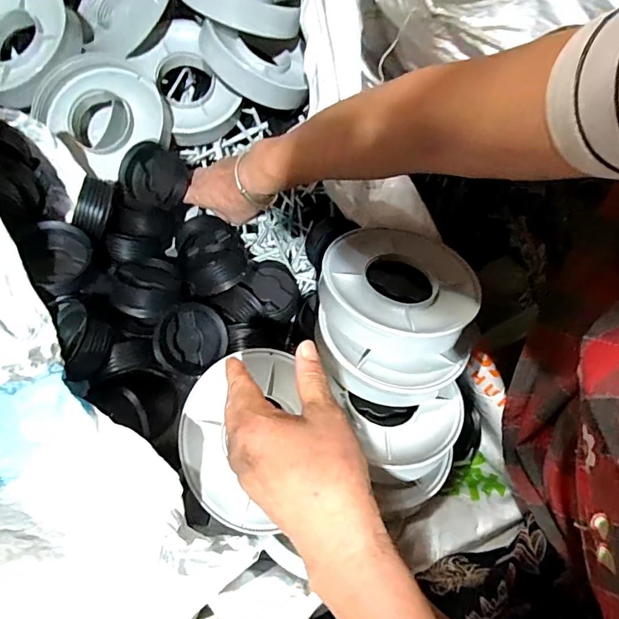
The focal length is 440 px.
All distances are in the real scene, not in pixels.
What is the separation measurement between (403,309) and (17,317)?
365 millimetres

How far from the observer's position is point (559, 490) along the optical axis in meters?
0.384

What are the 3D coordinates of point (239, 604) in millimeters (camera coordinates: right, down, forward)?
(-70, 292, 431)

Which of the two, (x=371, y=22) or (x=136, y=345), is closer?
(x=136, y=345)

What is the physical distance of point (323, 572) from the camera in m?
0.226

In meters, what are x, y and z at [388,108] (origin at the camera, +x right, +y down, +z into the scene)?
(0.054, -0.138, 0.307)

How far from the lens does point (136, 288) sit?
1.466 feet

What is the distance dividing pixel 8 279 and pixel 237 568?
0.366 metres

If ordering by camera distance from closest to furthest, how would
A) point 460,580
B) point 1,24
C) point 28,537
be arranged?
point 28,537 < point 460,580 < point 1,24

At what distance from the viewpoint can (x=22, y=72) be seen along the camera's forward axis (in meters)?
0.540

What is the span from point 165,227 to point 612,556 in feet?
1.602

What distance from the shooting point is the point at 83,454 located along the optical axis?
0.333 m

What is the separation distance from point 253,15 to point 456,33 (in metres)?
0.244

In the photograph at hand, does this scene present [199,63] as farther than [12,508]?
Yes

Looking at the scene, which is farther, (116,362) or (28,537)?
(116,362)

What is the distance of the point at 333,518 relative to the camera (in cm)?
22.4

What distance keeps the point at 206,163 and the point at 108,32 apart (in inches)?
7.81

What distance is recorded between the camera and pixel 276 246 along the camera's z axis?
1.921 ft

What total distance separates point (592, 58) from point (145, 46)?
54.4cm

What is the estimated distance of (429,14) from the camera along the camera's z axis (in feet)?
1.333

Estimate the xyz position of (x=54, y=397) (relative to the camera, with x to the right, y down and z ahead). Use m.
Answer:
(-0.197, 0.068, 0.336)

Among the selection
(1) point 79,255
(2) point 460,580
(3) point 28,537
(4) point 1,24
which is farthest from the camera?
(4) point 1,24

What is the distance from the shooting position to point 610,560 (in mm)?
247
